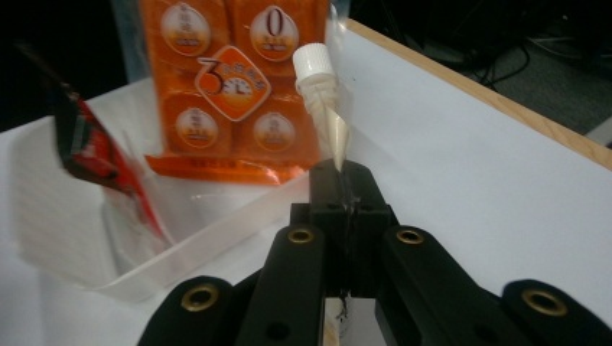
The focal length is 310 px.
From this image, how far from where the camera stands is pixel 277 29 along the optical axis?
231 millimetres

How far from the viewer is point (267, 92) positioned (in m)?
0.257

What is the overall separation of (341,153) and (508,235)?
21.2 centimetres

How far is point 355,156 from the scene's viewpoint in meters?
0.319

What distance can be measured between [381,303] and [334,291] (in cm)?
1.2

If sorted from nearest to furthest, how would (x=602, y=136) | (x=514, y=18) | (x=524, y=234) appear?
(x=524, y=234) → (x=602, y=136) → (x=514, y=18)

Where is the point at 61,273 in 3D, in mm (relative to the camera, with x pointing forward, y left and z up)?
(196, 153, -63)

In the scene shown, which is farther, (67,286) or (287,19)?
(67,286)

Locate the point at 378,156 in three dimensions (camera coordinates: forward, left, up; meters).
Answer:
(0.316, -0.074, 0.016)

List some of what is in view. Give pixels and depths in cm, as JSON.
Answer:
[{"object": "white cap", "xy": [318, 67], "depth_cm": 12.4}]

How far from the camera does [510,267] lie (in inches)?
9.20

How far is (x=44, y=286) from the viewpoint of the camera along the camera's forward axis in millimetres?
253

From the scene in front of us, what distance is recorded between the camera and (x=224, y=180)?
11.93 inches

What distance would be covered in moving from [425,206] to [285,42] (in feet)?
0.589

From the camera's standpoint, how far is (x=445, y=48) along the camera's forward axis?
1447 millimetres

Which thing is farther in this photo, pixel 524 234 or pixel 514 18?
pixel 514 18

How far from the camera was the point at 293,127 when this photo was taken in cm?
27.2

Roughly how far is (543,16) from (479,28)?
500mm
